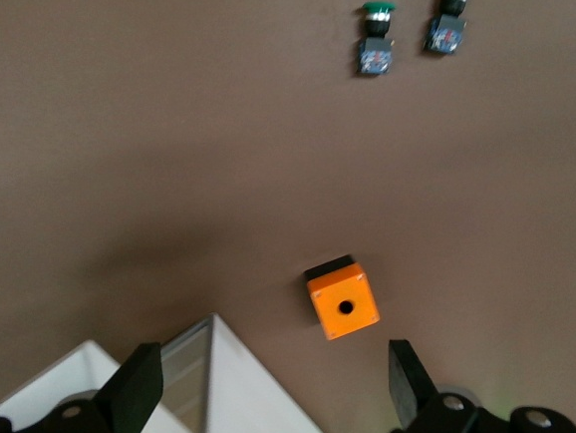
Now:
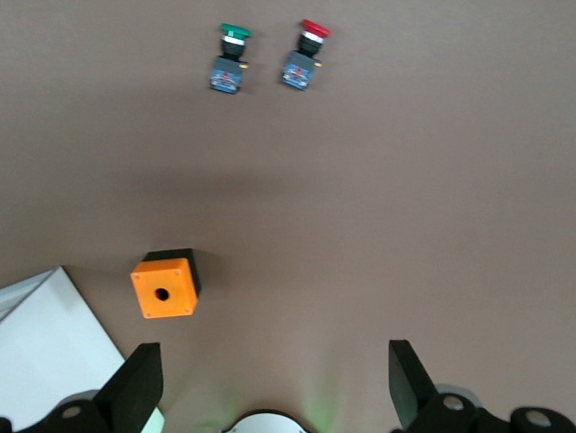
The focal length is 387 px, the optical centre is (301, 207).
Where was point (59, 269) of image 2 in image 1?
[215, 316]
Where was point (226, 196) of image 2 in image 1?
[381, 187]
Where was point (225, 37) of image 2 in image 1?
[373, 15]
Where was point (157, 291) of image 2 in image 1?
[341, 305]
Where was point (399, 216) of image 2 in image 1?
[550, 164]
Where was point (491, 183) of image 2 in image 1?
out of view
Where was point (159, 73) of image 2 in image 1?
[300, 72]
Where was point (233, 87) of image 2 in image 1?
[385, 67]
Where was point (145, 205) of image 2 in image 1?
[298, 219]
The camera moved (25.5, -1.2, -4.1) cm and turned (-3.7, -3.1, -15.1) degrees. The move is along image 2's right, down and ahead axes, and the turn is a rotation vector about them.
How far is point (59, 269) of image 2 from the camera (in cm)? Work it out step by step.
In image 1: (215, 316)
Lens distortion: small
Without the rotation = (215, 316) rotated by (3.7, 3.1, 15.1) degrees = (216, 266)
Disparity in x = 216 - 59 = 157 px
Pixels from centre = 216 - 301 = -85 px
Depth = (focal length · move right - pixels from centre · move ahead) / disparity = (387 · 25.5 - (-85) · (-4.1)) / 157 = (9868.5 - 348.5) / 157 = 9520 / 157 = 60.6 cm
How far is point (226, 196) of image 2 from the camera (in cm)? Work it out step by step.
In image 1: (381, 187)
Lens distortion: small
Without the rotation = (381, 187) rotated by (3.7, 3.1, 15.1) degrees = (409, 186)
Disparity in x = 409 - 226 = 183 px
Pixels from centre = 409 - 301 = 108 px
Depth = (focal length · move right - pixels from centre · move ahead) / disparity = (387 · 25.5 - 108 · (-4.1)) / 183 = (9868.5 - (-442.8)) / 183 = 10311.3 / 183 = 56.3 cm
